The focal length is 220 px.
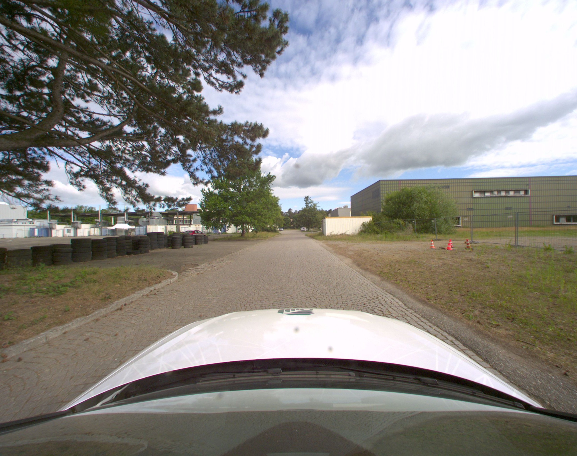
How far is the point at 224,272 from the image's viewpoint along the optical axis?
750 cm

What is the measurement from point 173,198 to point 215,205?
597 inches

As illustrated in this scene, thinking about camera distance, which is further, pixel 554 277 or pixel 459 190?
pixel 459 190

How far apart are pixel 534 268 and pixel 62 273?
1411 centimetres

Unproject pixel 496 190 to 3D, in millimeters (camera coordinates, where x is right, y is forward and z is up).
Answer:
(40217, 42590, 7074)

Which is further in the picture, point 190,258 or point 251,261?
point 190,258

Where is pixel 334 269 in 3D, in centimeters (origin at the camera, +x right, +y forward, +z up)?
(151, 770, -149)

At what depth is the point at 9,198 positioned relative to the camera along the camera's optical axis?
650 cm

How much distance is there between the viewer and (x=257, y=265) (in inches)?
353

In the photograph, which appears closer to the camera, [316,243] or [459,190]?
[316,243]

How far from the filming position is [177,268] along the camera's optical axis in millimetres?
8121

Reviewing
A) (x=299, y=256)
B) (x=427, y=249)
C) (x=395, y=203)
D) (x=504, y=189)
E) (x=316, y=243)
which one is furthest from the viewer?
(x=504, y=189)

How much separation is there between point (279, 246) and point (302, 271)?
1082 centimetres

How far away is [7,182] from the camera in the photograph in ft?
21.5

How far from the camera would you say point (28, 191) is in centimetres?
682

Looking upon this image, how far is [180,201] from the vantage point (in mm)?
11615

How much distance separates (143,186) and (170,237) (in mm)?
8563

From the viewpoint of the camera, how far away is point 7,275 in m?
5.16

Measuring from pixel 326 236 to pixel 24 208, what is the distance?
77.8 feet

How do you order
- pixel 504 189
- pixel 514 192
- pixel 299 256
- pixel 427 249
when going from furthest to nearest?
pixel 514 192 > pixel 504 189 > pixel 427 249 > pixel 299 256

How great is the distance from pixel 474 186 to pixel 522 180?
926 centimetres

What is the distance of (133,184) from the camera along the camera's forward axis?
9452 millimetres

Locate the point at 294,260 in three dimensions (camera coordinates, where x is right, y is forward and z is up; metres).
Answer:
(0.10, 10.03, -1.55)
